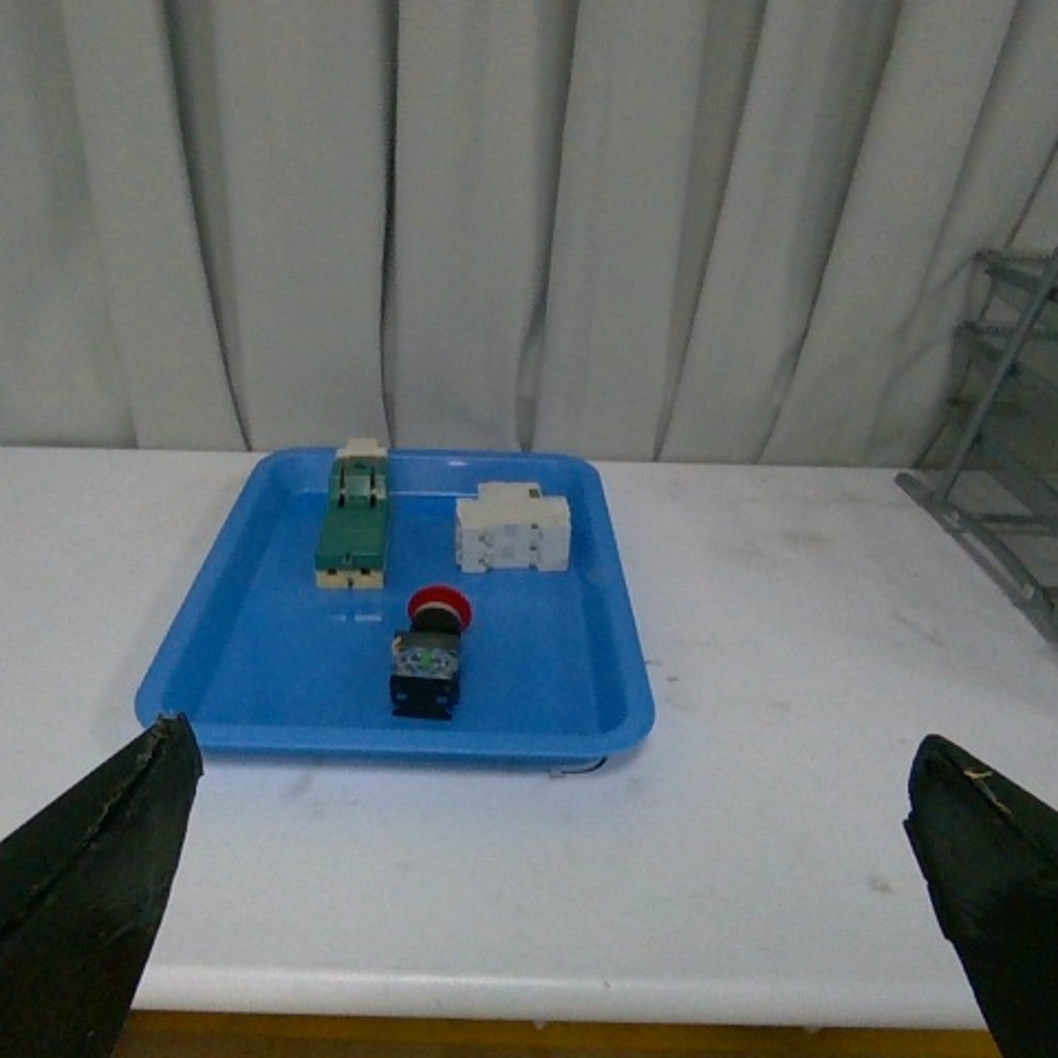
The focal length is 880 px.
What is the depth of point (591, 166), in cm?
59.9
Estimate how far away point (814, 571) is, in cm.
61.1
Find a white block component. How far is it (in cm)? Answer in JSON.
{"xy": [512, 527], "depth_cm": 58.6}
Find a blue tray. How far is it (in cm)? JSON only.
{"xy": [276, 662], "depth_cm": 51.2}
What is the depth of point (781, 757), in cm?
45.8
